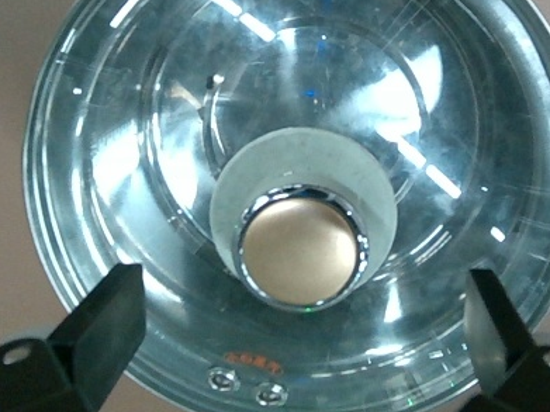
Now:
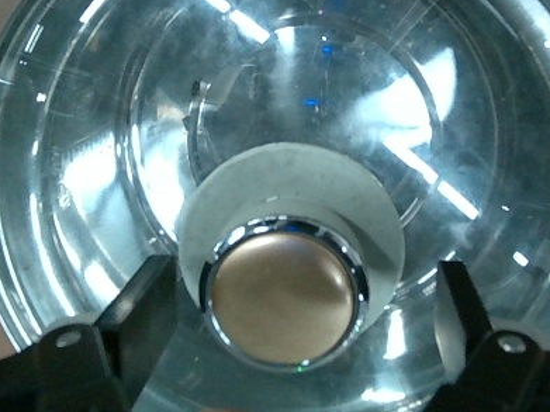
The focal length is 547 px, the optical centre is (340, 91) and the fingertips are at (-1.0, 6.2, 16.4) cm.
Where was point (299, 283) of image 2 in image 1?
[313, 239]
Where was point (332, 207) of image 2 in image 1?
[338, 180]
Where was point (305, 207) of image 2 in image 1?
[317, 178]
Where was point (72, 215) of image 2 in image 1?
[99, 196]
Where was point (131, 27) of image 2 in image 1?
[155, 30]
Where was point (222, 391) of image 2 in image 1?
[242, 340]
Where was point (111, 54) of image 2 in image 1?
[138, 53]
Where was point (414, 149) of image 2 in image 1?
[405, 137]
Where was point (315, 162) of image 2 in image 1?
[324, 143]
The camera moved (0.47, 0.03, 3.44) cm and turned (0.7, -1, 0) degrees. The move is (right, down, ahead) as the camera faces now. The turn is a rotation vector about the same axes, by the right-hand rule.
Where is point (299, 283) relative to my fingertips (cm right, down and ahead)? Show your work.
Match in image 1: (313, 239)
Lens distortion: small
Corrected for the turn = (313, 239) rotated by (-0.7, 1, 0) degrees = (322, 246)
Parallax in y = 246 - 283 = -37 px
Pixels from centre = 246 - 91 = 155 px
Depth = (focal length * move down - pixels from centre * move ahead) / parallax = (547 * 0.03 - 155 * 3.44) / (-37) = (16.41 - 533.2) / (-37) = -516.79 / (-37) = 14.0 cm
Right of the camera = (x - centre x) * depth / focal length = (299 - 340) * 14.0 / 547 = -1.0 cm
Down from the camera = (y - centre y) * depth / focal length = (283 - 91) * 14.0 / 547 = 4.9 cm
From the fingertips = (right, down, depth) - fingertips = (-1.0, 4.9, 14.0) - (-1.0, 6.2, 16.4) = (0.0, -1.3, -2.4) cm
If I closed now, would that point be between the fingertips? maybe
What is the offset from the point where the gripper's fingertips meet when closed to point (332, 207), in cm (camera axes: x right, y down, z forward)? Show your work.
Match in image 1: (338, 180)
Lens distortion: small
Corrected for the turn = (338, 180) rotated by (-0.7, 1, 0) degrees = (348, 187)
Parallax in y = 187 - 207 = -20 px
Pixels from centre = 187 - 91 = 96 px
Depth = (focal length * move down - pixels from centre * move ahead) / parallax = (547 * 0.03 - 96 * 3.44) / (-20) = (16.41 - 330.24) / (-20) = -313.83 / (-20) = 15.7 cm
Right of the camera = (x - centre x) * depth / focal length = (332 - 340) * 15.7 / 547 = -0.2 cm
Down from the camera = (y - centre y) * depth / focal length = (207 - 91) * 15.7 / 547 = 3.3 cm
From the fingertips = (right, down, depth) - fingertips = (-0.2, 3.3, 15.7) - (-1.0, 6.2, 16.4) = (0.8, -2.9, -0.7) cm
If I closed now, would that point be between the fingertips? no
